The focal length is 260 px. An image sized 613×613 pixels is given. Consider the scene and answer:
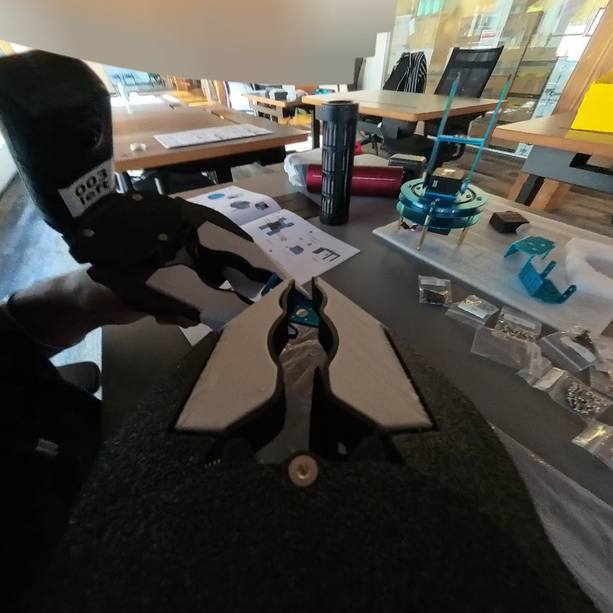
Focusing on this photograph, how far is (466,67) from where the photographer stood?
189.7 centimetres

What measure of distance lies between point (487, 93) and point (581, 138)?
3495mm

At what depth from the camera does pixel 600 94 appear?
873mm

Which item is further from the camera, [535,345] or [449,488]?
[535,345]

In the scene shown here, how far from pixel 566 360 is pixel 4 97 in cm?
43.0

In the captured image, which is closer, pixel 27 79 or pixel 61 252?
pixel 27 79

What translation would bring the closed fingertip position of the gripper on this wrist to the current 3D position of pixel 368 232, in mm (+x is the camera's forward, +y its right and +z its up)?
(309, 112, 117)

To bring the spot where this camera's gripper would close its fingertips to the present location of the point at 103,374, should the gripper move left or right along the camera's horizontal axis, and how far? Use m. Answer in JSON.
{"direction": "left", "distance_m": 0.210}

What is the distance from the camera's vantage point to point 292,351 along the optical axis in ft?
0.92

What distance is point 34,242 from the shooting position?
2030mm

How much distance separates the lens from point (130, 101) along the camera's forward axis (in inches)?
112.70

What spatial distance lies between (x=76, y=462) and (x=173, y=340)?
0.13m

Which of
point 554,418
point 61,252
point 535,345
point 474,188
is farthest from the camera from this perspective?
point 61,252

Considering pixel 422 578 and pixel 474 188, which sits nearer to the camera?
pixel 422 578

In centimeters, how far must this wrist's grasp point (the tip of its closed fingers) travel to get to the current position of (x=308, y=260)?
25.8

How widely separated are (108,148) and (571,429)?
0.39 metres

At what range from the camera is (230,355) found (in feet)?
0.28

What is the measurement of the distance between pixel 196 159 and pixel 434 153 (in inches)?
34.01

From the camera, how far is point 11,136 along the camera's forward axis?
0.11 metres

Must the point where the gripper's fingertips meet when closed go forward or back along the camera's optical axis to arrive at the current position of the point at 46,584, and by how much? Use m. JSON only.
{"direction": "back", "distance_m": 0.111}

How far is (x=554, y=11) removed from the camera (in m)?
2.72

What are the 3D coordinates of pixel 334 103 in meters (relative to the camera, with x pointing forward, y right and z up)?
(0.367, 0.040, 0.290)

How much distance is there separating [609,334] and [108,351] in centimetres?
55.4

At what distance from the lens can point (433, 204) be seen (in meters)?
0.36

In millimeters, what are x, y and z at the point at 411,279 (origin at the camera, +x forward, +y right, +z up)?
(362, 148, 38)

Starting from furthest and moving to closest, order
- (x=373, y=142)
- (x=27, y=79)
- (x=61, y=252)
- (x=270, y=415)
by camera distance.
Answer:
(x=373, y=142) → (x=61, y=252) → (x=27, y=79) → (x=270, y=415)

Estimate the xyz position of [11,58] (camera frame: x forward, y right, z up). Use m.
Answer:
(0.101, -0.117, 0.098)
